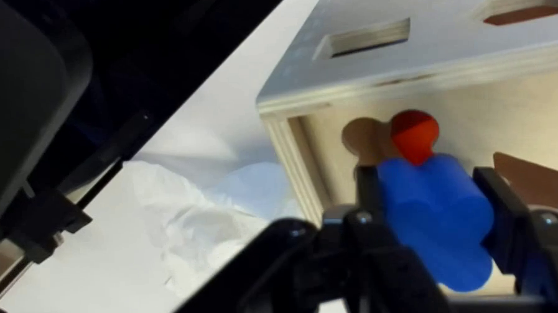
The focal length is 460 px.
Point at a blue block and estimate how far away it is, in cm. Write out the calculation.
Location: (443, 223)
Edge pixels: (397, 159), (488, 279)
Size in pixels = √((488 - 397)² + (279 - 159)²) = 151 px
Physical size ≈ 5.0 cm
Depth = focal length × physical size / size in pixels = 460 × 5.0 / 151 = 15.2 cm
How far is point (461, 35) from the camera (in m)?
0.166
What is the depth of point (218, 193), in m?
0.340
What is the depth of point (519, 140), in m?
0.175
